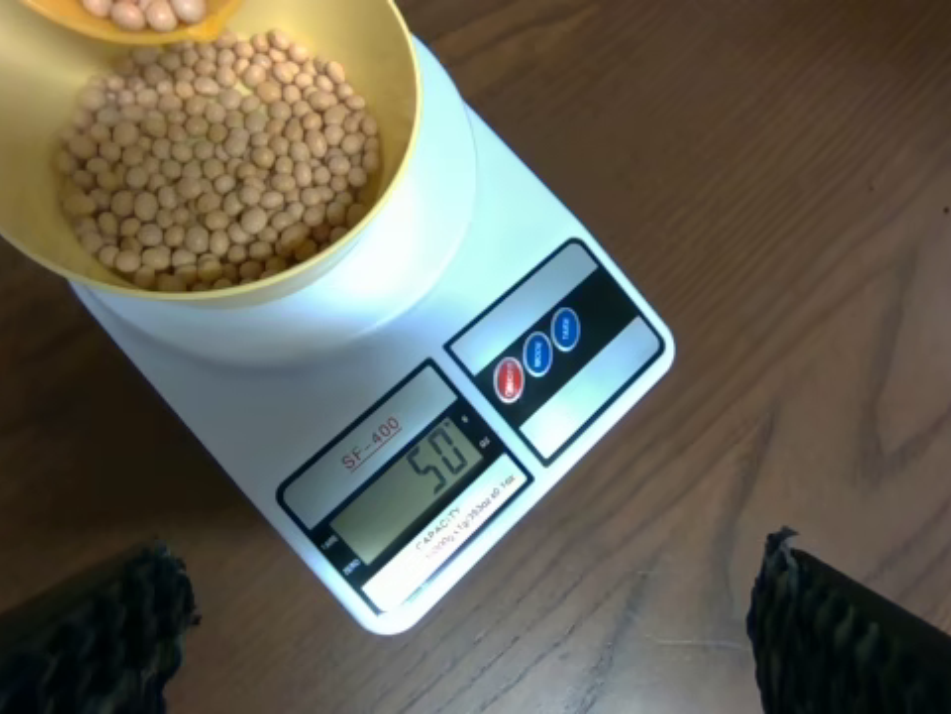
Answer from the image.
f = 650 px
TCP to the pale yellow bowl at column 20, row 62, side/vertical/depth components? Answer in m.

left: 0.121, up: 0.068 and forward: 0.116

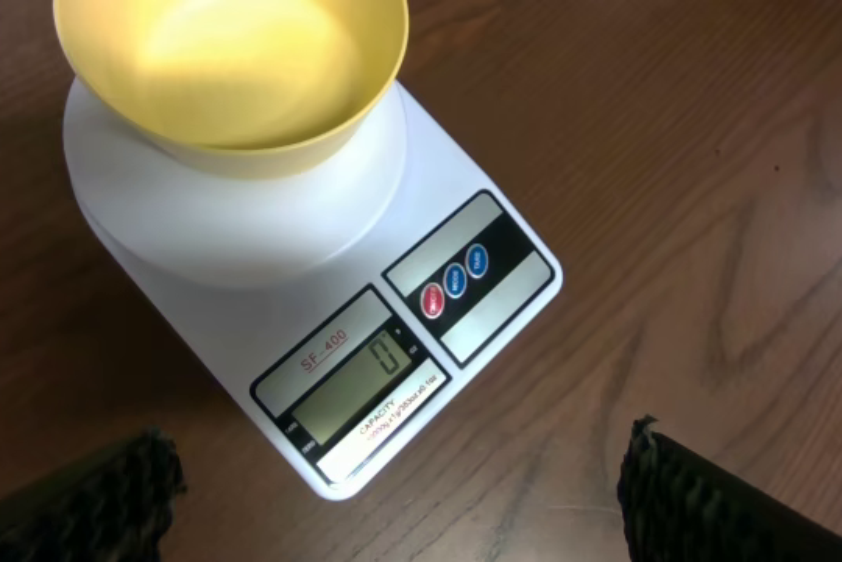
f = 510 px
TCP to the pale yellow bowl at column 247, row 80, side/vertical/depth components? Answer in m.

left: 0.066, up: 0.055 and forward: 0.157

